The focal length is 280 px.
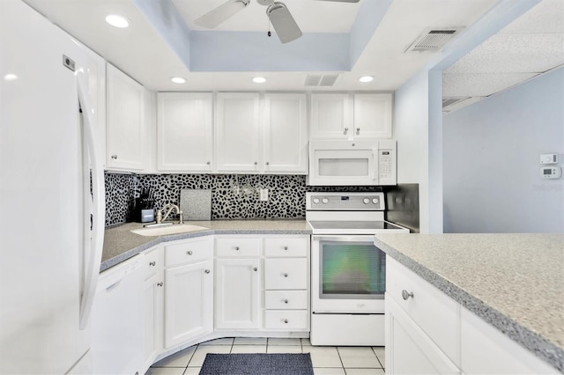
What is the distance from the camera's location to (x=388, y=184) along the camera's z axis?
256 cm

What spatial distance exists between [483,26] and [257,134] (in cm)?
176

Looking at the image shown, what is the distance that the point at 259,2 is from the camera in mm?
1384

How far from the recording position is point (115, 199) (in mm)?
2455

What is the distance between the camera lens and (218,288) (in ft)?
7.39

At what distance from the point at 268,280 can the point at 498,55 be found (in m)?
2.41

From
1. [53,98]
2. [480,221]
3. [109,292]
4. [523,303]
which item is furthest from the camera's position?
[480,221]

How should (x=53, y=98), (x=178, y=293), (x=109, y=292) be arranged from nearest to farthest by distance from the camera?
(x=53, y=98) → (x=109, y=292) → (x=178, y=293)

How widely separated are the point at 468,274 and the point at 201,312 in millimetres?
1955

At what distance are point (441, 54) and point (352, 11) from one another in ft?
2.23

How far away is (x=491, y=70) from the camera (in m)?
2.36

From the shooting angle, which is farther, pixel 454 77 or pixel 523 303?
pixel 454 77

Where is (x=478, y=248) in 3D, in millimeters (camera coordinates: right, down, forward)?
(727, 227, 1037)

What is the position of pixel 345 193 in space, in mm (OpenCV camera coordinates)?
(636, 57, 2783)

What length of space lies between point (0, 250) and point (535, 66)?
341 cm

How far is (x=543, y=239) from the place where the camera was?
120 centimetres

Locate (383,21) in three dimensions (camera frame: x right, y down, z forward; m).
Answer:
(0.56, -0.91, 1.54)

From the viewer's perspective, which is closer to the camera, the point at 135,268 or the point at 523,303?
the point at 523,303

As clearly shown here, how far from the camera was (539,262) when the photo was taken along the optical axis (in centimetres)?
85

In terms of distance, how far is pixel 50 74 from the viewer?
0.75 m

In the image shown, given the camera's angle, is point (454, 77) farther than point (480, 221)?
No

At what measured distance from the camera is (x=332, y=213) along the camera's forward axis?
276cm

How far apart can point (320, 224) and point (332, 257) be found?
1.39 ft
